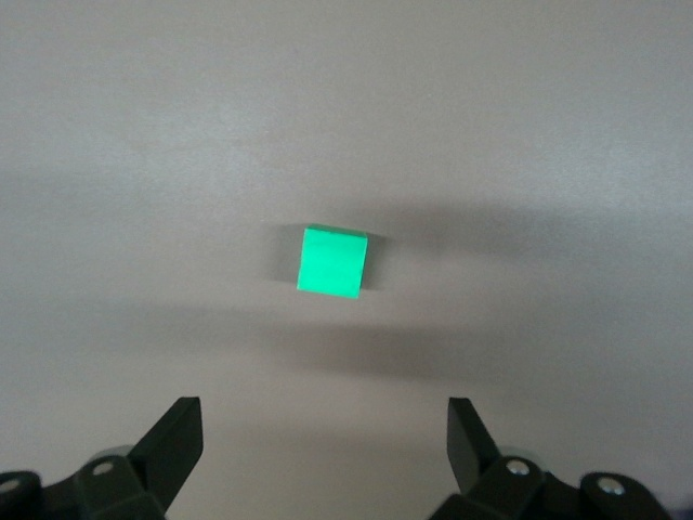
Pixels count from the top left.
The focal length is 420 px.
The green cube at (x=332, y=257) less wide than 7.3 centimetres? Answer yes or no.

Yes

